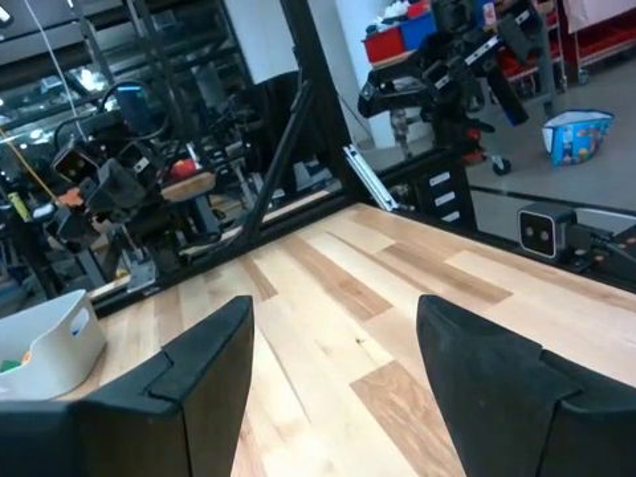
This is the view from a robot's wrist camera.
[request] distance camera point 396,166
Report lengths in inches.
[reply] About 28.1 inches from the camera.
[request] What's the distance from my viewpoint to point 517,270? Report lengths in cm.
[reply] 36.9 centimeters or so.
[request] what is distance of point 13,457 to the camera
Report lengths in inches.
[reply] 1.4 inches from the camera.
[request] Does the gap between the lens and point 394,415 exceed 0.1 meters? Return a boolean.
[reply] true
